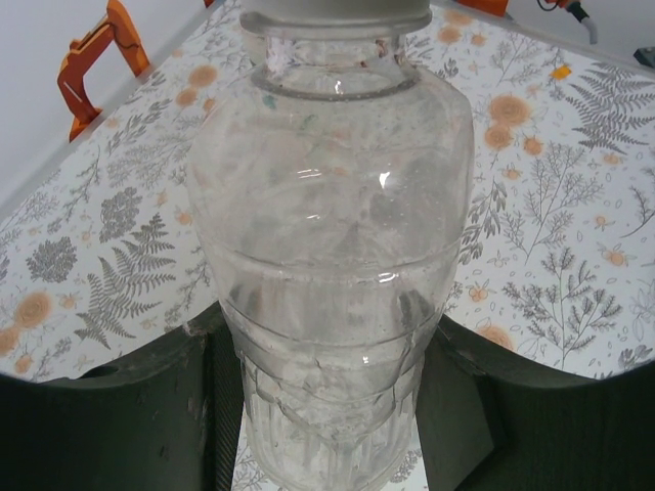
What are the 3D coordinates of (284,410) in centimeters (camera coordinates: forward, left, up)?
(7.9, 0.8, -3.2)

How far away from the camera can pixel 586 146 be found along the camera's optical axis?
0.442m

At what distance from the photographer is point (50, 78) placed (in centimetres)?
50.0

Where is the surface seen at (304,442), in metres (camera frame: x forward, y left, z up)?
(0.080, 0.004, -0.039)

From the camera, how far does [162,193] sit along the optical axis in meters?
0.483

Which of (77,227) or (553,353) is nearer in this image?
(553,353)

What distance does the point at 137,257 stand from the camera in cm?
45.3

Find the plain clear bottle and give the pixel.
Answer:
(328, 225)

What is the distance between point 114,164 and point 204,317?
0.476 m

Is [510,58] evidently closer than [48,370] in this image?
No

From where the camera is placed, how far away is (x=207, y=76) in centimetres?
55.1

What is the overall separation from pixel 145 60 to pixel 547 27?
58.1cm

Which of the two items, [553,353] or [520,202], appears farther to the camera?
[520,202]

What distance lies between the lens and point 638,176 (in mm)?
422

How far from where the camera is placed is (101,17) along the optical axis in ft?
1.690

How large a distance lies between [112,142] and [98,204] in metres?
0.092

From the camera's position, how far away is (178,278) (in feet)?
1.432

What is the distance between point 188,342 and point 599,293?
412mm
